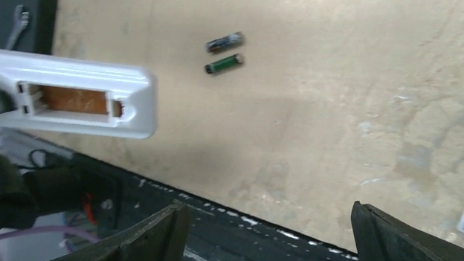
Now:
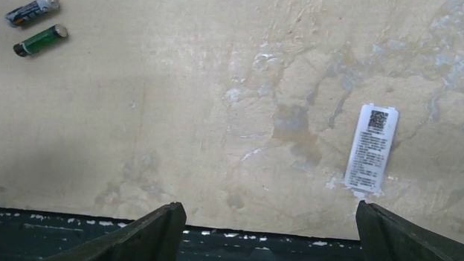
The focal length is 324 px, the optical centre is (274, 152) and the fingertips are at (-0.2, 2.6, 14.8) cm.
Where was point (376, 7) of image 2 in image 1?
out of view
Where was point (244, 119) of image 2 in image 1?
[369, 149]
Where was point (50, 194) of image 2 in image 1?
[197, 180]
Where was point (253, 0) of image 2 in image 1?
[399, 50]
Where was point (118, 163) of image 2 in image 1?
[254, 167]
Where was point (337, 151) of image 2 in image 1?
[455, 196]
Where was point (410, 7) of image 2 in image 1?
out of view
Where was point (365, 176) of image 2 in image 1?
out of view
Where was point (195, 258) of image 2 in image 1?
out of view
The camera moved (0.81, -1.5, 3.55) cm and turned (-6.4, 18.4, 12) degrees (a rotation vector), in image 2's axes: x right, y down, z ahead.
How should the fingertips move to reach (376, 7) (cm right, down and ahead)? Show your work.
Match in image 1: out of view, so can't triangulate
Estimated depth ≈ 19.5 cm
Right of the camera = (x − centre x) × depth / focal length = (376 − 274) × 19.5 / 324 = 6.1 cm
Down from the camera = (y − centre y) × depth / focal length = (7 − 152) × 19.5 / 324 = -8.7 cm
From the fingertips = (right, down, depth) − fingertips = (6.1, -8.7, 19.5) − (-0.2, 2.6, 14.8) = (6.3, -11.3, 4.7) cm
If I closed now, would that point be between the fingertips? no
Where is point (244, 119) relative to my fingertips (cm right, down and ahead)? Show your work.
Match in image 1: (369, 149)
Lens distortion: small
Without the rotation = (369, 149) rotated by (6.4, -18.4, -12) degrees = (257, 105)
Disparity in y = 105 − 119 = -14 px
Pixels from centre = 105 − 152 = -47 px
Depth = (focal length × move down − pixels from centre × move ahead) / disparity = (324 × (-1.5) − (-47) × 3.55) / (-14) = (-486 − (-166.85)) / (-14) = -319.15 / (-14) = 22.8 cm
Right of the camera = (x − centre x) × depth / focal length = (244 − 274) × 22.8 / 324 = -2.1 cm
Down from the camera = (y − centre y) × depth / focal length = (119 − 152) × 22.8 / 324 = -2.3 cm
From the fingertips = (right, down, depth) − fingertips = (-2.1, -2.3, 22.8) − (-0.2, 2.6, 14.8) = (-1.9, -4.9, 8.0) cm
If I closed now, would that point be between the fingertips? no
